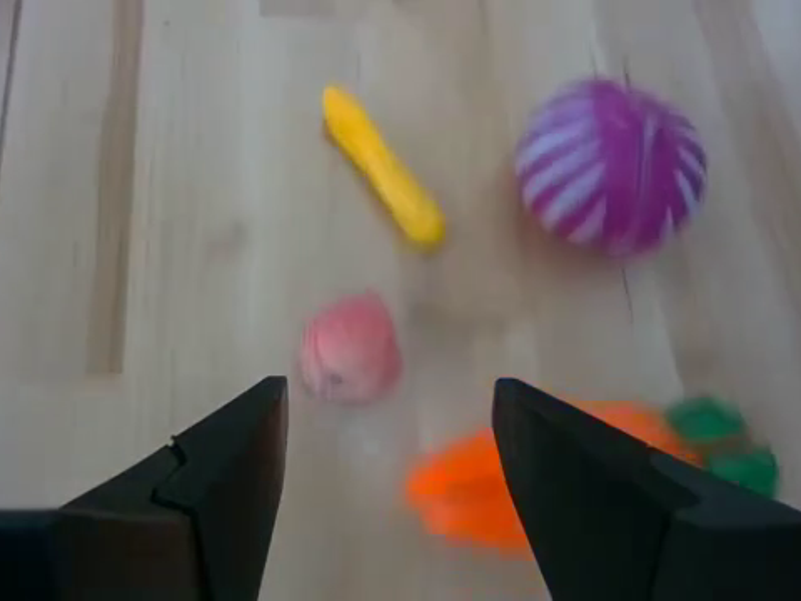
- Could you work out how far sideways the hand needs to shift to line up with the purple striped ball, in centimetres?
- 6.5 cm to the right
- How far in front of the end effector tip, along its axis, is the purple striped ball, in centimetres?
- 5.8 cm
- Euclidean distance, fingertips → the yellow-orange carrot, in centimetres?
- 9.3 cm
